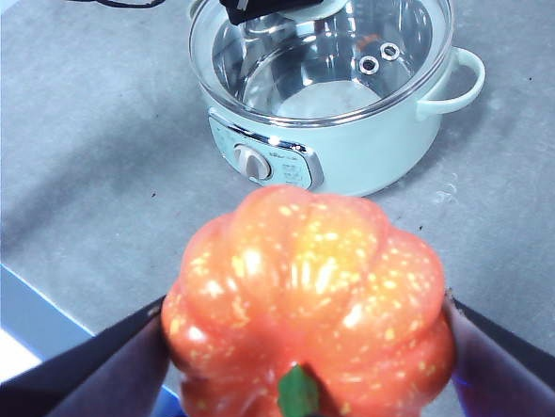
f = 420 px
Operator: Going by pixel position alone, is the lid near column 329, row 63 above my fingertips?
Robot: yes
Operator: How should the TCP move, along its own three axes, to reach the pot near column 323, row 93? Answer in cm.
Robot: 1.9 centimeters to the right, then 3.5 centimeters up, then 41.4 centimeters forward
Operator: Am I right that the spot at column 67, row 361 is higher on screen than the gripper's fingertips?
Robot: no
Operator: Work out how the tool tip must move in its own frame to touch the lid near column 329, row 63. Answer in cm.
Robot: 2.6 centimeters to the right, then 6.8 centimeters up, then 42.3 centimeters forward
